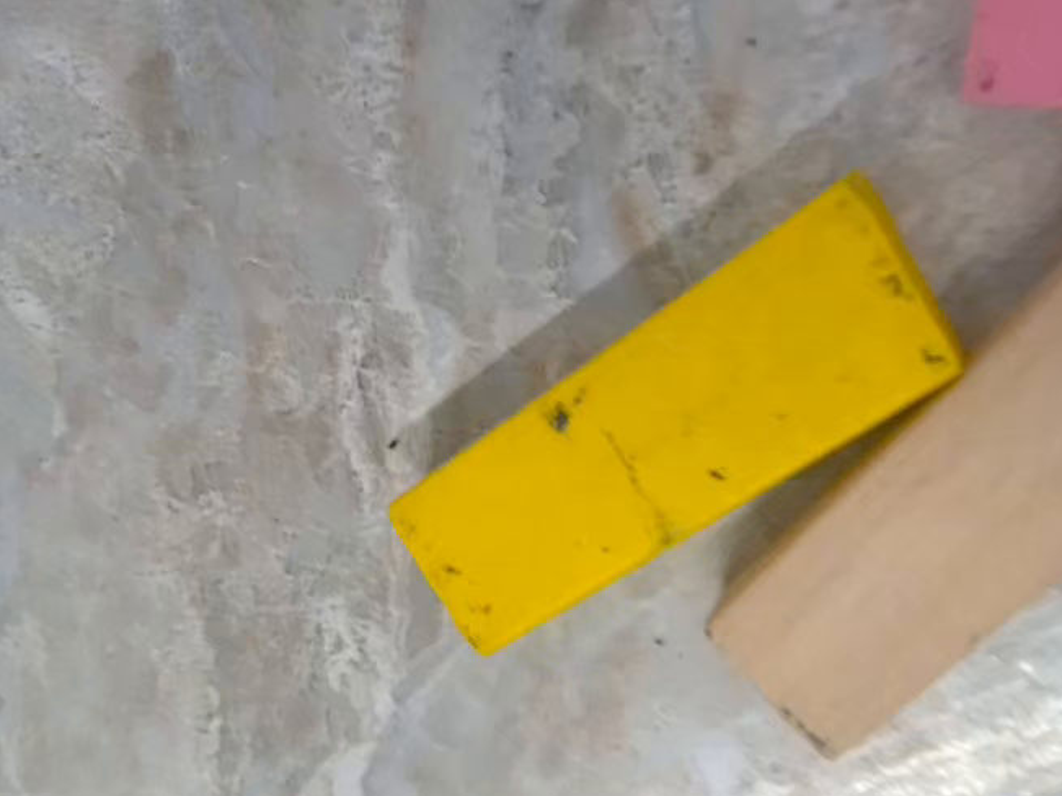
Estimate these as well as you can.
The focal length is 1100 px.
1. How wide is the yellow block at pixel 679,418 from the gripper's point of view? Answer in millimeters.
30 mm
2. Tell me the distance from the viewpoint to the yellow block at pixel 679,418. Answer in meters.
0.167 m
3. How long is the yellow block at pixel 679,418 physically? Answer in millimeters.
93 mm
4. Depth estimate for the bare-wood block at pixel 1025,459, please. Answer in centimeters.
15.5 cm
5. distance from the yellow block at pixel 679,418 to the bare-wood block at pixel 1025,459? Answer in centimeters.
5.0 cm
